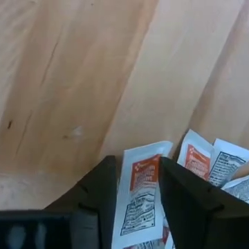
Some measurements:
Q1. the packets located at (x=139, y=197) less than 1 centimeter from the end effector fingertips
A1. no

